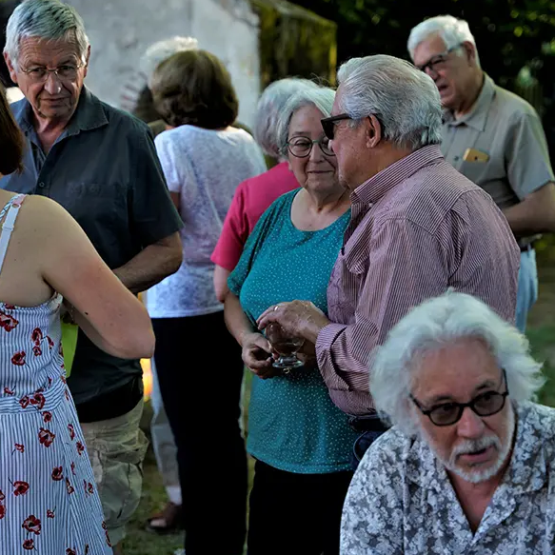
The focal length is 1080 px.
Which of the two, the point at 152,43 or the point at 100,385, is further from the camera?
the point at 152,43

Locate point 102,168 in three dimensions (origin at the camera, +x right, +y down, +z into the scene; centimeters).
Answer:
(-55, -34, 339)

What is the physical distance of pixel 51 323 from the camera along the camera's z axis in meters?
2.66

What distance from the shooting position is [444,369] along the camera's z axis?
2238 millimetres

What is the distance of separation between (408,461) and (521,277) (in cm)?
276

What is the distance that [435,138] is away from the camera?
2.90 m

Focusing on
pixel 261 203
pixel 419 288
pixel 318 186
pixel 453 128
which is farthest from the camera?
pixel 453 128

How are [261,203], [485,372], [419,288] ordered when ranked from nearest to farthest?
[485,372]
[419,288]
[261,203]

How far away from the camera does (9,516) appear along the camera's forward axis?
252 cm

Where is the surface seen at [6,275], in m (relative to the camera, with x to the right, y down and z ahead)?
(-0.63, 0.00, 2.49)

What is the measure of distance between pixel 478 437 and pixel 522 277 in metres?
2.82

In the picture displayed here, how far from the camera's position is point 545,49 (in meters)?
17.3

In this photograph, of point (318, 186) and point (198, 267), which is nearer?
point (318, 186)

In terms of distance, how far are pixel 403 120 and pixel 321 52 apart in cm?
587

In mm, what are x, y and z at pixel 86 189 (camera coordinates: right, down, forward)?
(-595, -272, 3356)

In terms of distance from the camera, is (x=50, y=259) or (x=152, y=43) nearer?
(x=50, y=259)

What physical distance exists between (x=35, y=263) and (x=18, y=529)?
63 centimetres

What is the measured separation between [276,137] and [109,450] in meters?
1.17

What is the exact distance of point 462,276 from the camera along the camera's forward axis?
270 cm

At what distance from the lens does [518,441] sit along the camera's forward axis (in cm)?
228

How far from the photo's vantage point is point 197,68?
4425 mm

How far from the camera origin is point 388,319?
267 centimetres

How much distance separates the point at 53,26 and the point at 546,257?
1216cm
